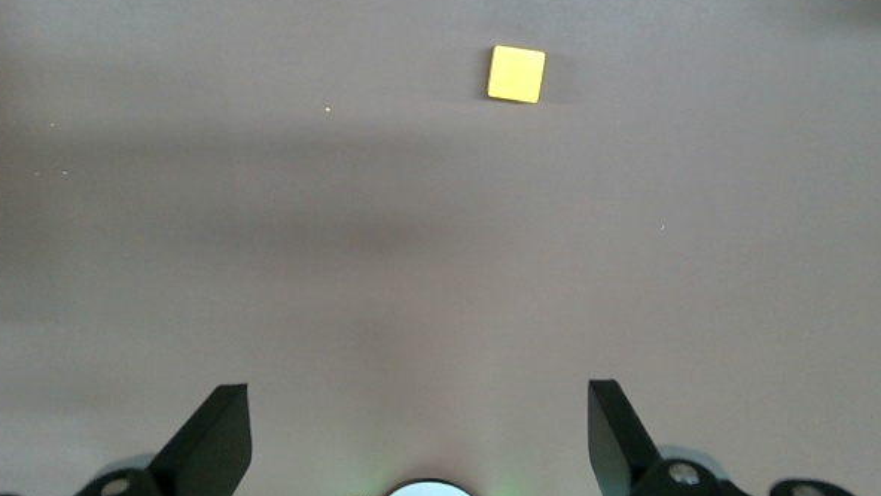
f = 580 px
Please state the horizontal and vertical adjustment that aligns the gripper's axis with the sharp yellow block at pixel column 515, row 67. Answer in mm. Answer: Right by 71 mm, up by 124 mm.
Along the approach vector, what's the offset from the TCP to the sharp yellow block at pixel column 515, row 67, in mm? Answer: 414 mm.
